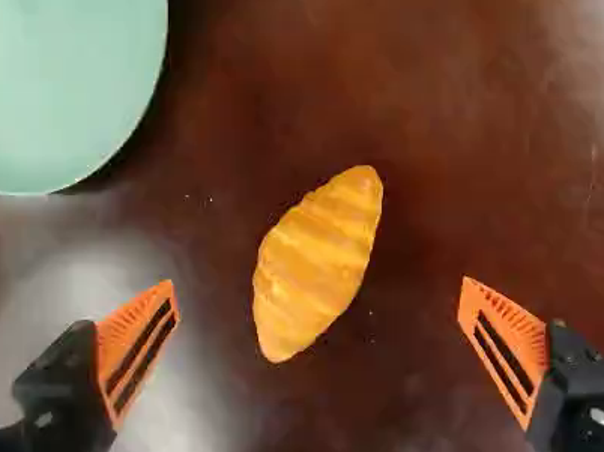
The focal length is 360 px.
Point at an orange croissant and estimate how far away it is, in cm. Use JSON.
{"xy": [314, 254], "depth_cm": 20.8}
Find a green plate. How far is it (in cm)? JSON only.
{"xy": [30, 17], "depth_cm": 26.6}
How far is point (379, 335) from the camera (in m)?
0.247
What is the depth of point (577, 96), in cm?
21.1
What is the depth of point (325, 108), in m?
0.239
